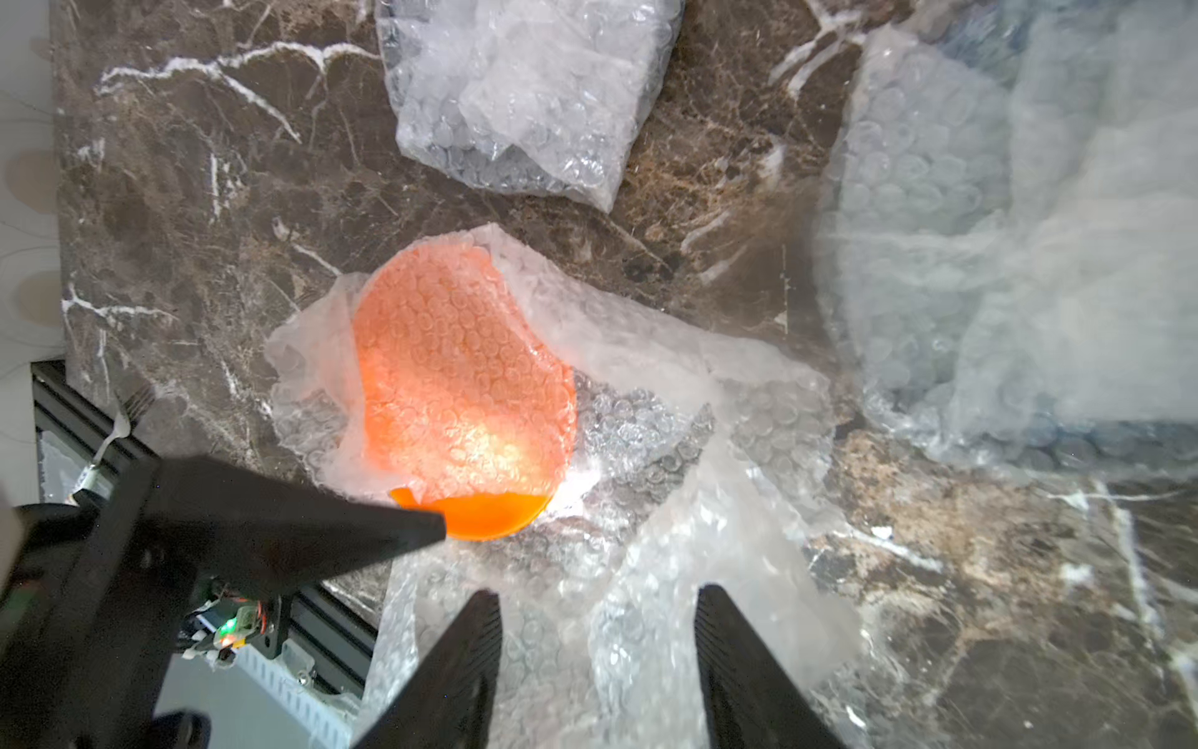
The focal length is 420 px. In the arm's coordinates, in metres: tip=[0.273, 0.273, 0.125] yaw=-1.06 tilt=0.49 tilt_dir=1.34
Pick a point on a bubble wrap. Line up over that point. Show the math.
Bubble wrap: pixel (521, 84)
Spot straight below the gripper: (687, 452)
Gap right in the image ≈ -0.066 m
Gap up in the image ≈ 0.147 m
Image right, in the arm's axes = (cos(yaw), sin(yaw)) = (cos(-1.06), sin(-1.06)) = (0.489, -0.872)
Image up, in the arm's axes = (-sin(yaw), cos(yaw)) = (0.872, 0.489)
Move = gap right · image right + gap up · image up = -0.066 · (0.489, -0.872) + 0.147 · (0.872, 0.489) = (0.096, 0.129) m
New position = tip + move = (0.273, 0.273) + (0.096, 0.129) = (0.369, 0.402) m
Distance to move = √(0.096² + 0.129²) = 0.161 m
Already lined up (within 0.02 m)? 0.161 ≥ 0.02, so no
